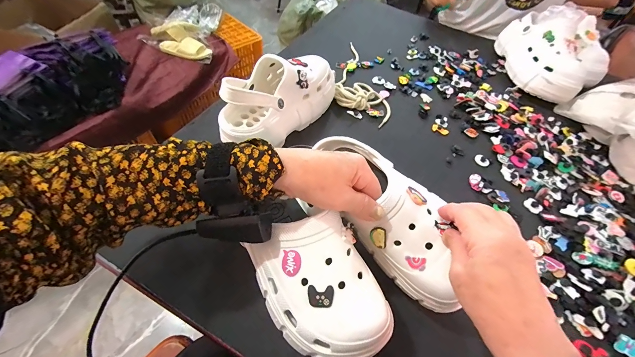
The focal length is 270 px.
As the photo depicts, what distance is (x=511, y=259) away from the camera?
20.4 cm

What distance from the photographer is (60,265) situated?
8.65 inches

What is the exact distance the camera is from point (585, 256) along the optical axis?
39.9 centimetres

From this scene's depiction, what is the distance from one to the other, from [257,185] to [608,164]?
690 mm

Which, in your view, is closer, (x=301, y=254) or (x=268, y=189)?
(x=268, y=189)

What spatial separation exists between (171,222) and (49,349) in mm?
1222

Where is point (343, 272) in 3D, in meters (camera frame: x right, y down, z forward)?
(0.026, 0.093, 0.268)

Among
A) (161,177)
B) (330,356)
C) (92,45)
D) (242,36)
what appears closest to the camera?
(161,177)

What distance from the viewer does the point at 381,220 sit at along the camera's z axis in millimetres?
286

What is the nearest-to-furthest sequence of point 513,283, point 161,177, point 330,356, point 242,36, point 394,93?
point 513,283, point 161,177, point 330,356, point 394,93, point 242,36

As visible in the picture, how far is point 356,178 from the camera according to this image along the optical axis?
0.26 m

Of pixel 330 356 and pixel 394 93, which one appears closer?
pixel 330 356

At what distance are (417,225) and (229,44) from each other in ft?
4.62

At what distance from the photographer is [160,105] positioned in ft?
4.06

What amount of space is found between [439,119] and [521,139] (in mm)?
156

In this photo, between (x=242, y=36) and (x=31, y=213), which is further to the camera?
(x=242, y=36)

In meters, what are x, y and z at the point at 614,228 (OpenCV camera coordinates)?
(0.479, 0.081, 0.436)

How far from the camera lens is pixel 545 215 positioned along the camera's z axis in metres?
0.44

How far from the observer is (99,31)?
1051mm

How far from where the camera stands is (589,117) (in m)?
0.54

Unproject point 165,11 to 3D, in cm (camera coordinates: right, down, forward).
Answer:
(-81.9, -90.1, 145.5)

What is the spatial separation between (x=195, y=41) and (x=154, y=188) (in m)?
1.29

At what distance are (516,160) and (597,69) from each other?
386mm
